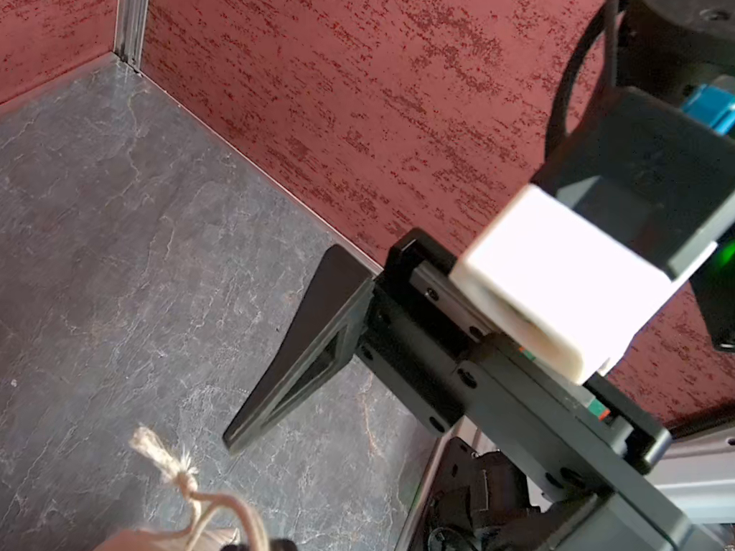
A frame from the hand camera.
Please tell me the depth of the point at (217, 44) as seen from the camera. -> Approximately 0.724 meters
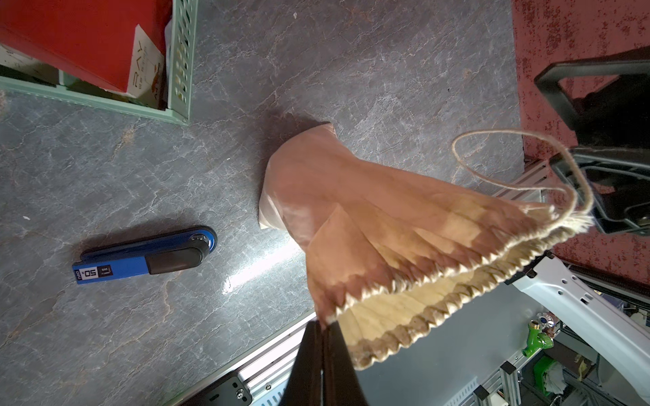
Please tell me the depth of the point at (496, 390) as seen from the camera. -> Approximately 0.688 meters
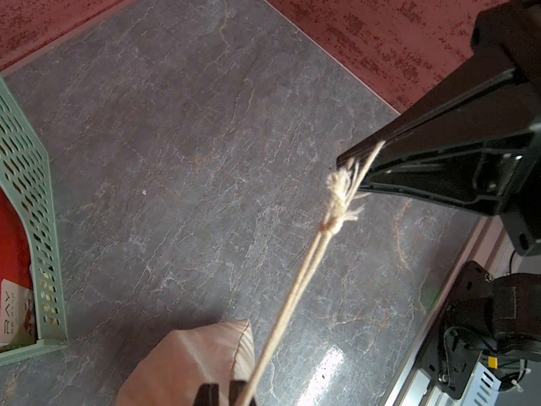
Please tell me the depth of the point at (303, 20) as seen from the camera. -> Approximately 0.727 meters
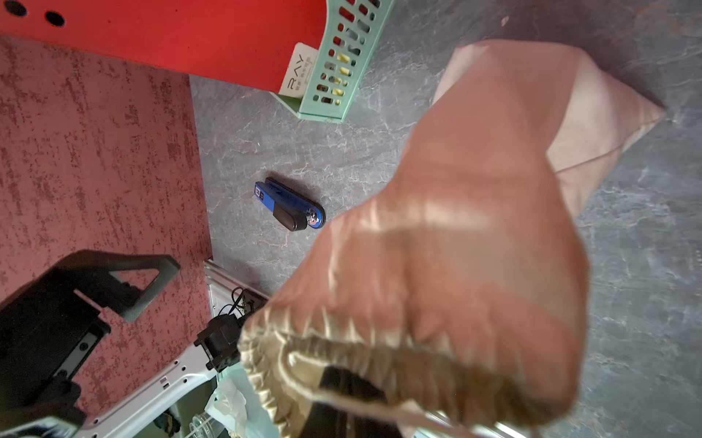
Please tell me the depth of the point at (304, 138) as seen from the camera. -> Approximately 0.417 meters
